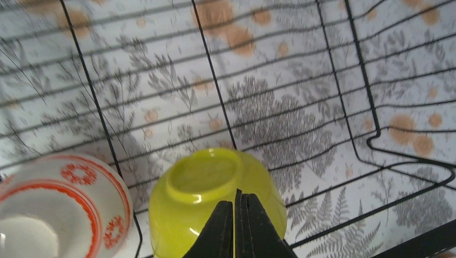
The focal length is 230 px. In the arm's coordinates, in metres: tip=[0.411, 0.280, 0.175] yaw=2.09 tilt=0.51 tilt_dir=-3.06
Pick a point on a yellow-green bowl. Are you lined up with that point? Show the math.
Yellow-green bowl: pixel (201, 181)
Going straight down, the gripper lands at: (211, 179)
Error right in the image ≈ -0.007 m
Error up in the image ≈ -0.003 m
Image right, in the arm's axes = (cos(yaw), sin(yaw)) = (cos(2.09), sin(2.09)) = (-0.496, 0.868)
Image up, in the arm's axes = (-sin(yaw), cos(yaw)) = (-0.868, -0.496)
Move = error right × image right + error up × image up = -0.007 × (-0.496, 0.868) + (-0.003) × (-0.868, -0.496) = (0.006, -0.005) m
Goal = tip + move = (0.411, 0.280) + (0.006, -0.005) = (0.417, 0.275) m
Length of the move = √(0.006² + (-0.005)²) = 0.008 m
Lined up (within 0.02 m)? 0.008 < 0.02, so yes
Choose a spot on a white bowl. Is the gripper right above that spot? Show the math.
White bowl: pixel (67, 209)
Going straight down, the gripper lands at: (211, 179)
Error right in the image ≈ -0.105 m
Error up in the image ≈ -0.022 m
Image right, in the arm's axes = (cos(yaw), sin(yaw)) = (cos(2.09), sin(2.09)) = (-0.496, 0.868)
Image up, in the arm's axes = (-sin(yaw), cos(yaw)) = (-0.868, -0.496)
Move = error right × image right + error up × image up = -0.105 × (-0.496, 0.868) + (-0.022) × (-0.868, -0.496) = (0.071, -0.080) m
Goal = tip + move = (0.411, 0.280) + (0.071, -0.080) = (0.482, 0.200) m
Length of the move = √(0.071² + (-0.080)²) = 0.107 m
Lined up (within 0.02 m)? 0.107 ≥ 0.02, so no
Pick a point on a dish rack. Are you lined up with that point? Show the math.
Dish rack: pixel (443, 242)
Going straight down, the gripper lands at: (211, 179)
Error right in the image ≈ 0.328 m
Error up in the image ≈ -0.119 m
Image right, in the arm's axes = (cos(yaw), sin(yaw)) = (cos(2.09), sin(2.09)) = (-0.496, 0.868)
Image up, in the arm's axes = (-sin(yaw), cos(yaw)) = (-0.868, -0.496)
Move = error right × image right + error up × image up = 0.328 × (-0.496, 0.868) + (-0.119) × (-0.868, -0.496) = (-0.059, 0.344) m
Goal = tip + move = (0.411, 0.280) + (-0.059, 0.344) = (0.352, 0.624) m
Length of the move = √((-0.059)² + 0.344²) = 0.349 m
Lined up (within 0.02 m)? 0.349 ≥ 0.02, so no
